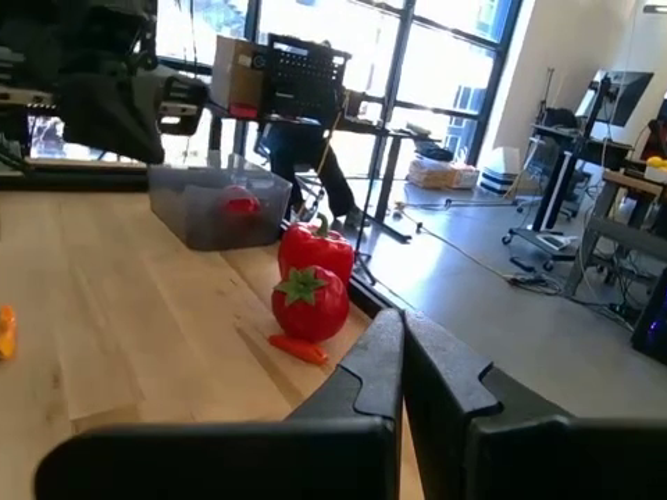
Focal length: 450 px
Now find how far point (453, 142) is from point (642, 206). [metres] I get 2.68m.
Please estimate how far point (453, 417) lies from point (564, 354). [metres] They're about 2.47m apart.
Give me the difference in range between point (453, 142) and point (295, 24), the first being farther. [metres] 1.42m farther.
How far is point (564, 354) from where the picture was taken? [metres] Point (564, 354) sits about 2.19m away.
